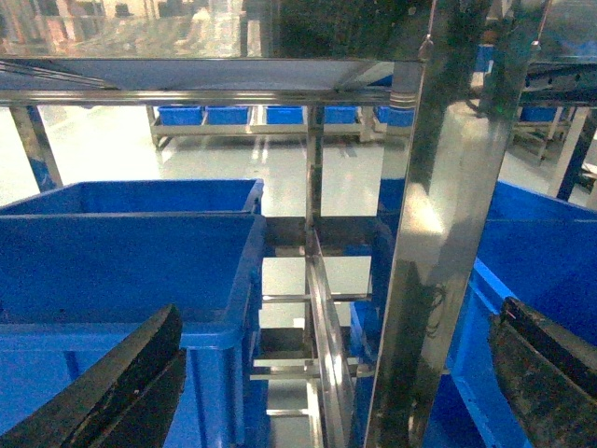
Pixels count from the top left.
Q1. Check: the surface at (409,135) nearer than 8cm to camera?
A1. no

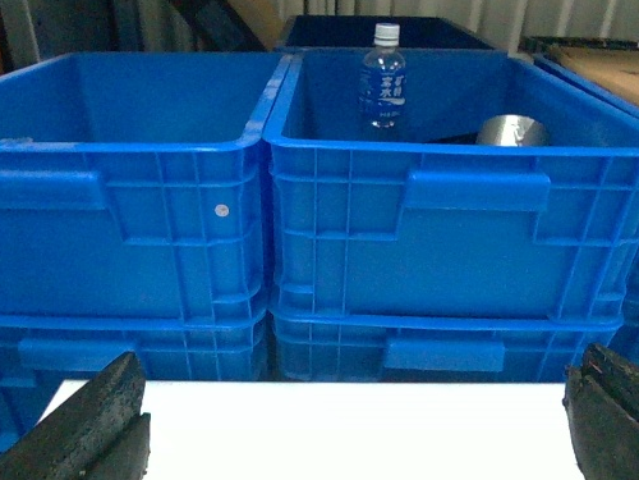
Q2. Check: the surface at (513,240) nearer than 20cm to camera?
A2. no

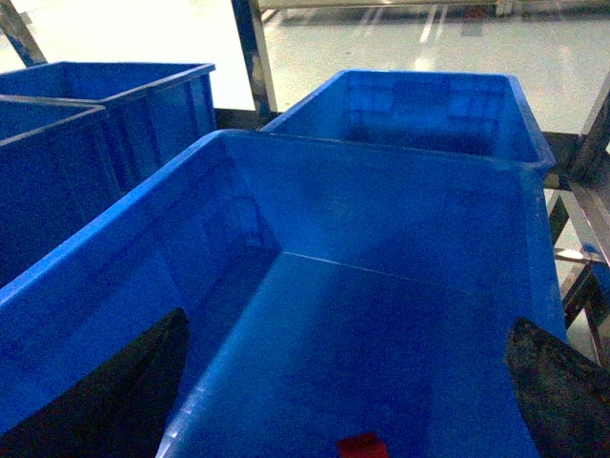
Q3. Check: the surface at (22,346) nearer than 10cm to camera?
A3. no

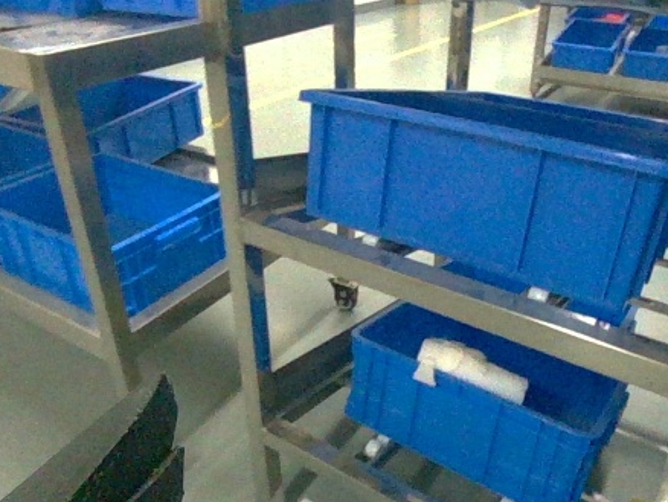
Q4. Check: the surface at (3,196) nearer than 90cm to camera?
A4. no

